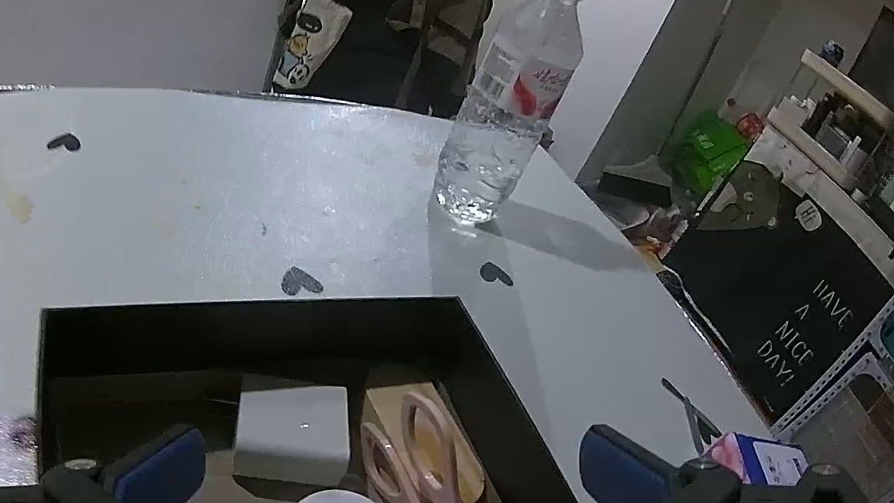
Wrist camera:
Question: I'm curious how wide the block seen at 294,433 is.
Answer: Approx. 5.0 cm

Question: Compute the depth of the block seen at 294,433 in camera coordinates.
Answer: Approx. 24.0 cm

